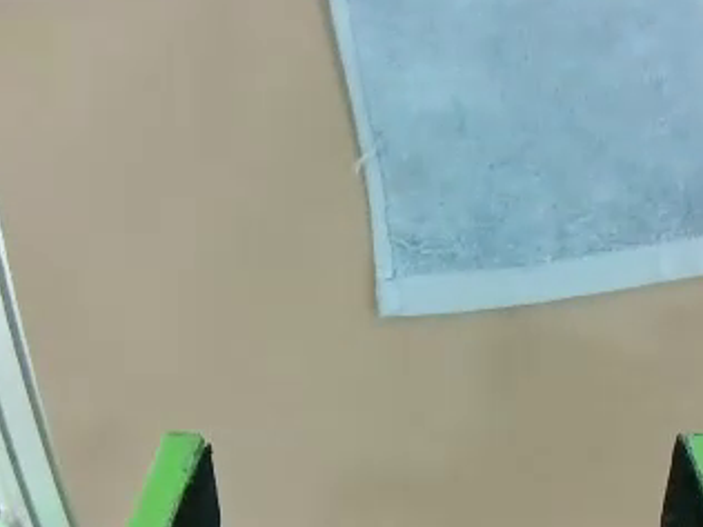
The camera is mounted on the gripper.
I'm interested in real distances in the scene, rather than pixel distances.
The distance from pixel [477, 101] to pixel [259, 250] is 11.8 cm.
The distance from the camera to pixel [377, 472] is 38.2 cm.
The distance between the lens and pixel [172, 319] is 36.9 cm.
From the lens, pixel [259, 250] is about 36.3 cm away.
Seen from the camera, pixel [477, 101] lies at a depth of 34.9 cm.
